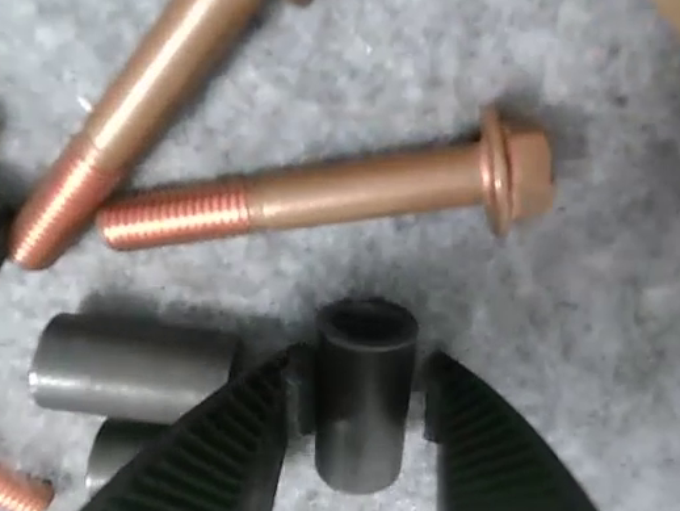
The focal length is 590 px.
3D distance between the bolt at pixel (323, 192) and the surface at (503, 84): 3.5 cm
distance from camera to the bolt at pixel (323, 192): 9.6 cm
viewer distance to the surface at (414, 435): 12.8 cm
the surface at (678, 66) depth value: 9.5 cm
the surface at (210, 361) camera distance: 11.1 cm
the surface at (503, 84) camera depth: 9.7 cm
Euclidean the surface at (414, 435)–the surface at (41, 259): 8.1 cm
